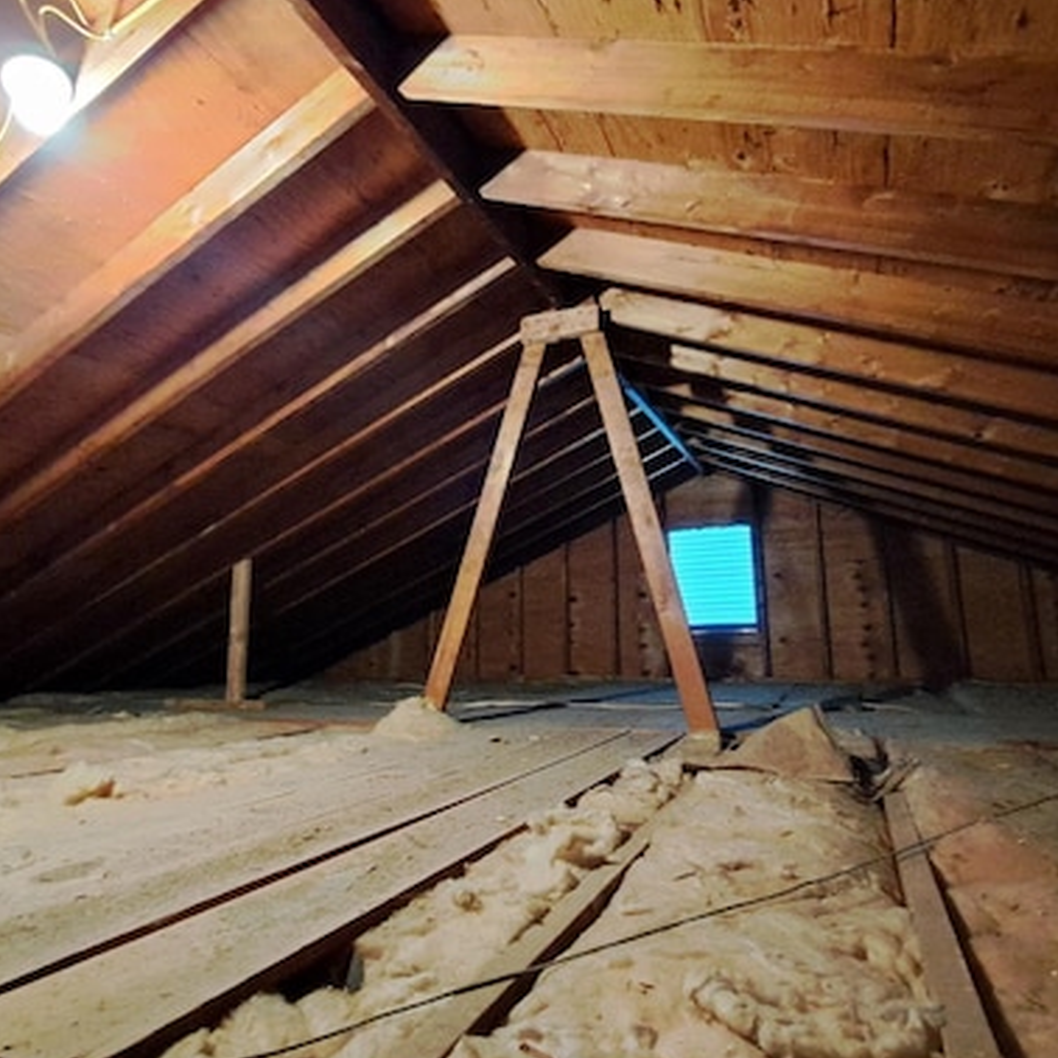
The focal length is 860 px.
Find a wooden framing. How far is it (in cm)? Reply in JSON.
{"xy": [633, 499], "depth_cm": 325.6}
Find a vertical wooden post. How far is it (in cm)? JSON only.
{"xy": [650, 541], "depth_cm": 318.2}
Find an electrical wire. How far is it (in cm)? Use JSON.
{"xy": [617, 941], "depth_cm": 153.9}
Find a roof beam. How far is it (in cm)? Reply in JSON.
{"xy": [1045, 328], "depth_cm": 246.6}
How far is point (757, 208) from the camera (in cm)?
240.4
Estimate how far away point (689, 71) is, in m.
1.958
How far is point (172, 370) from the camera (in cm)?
320.7
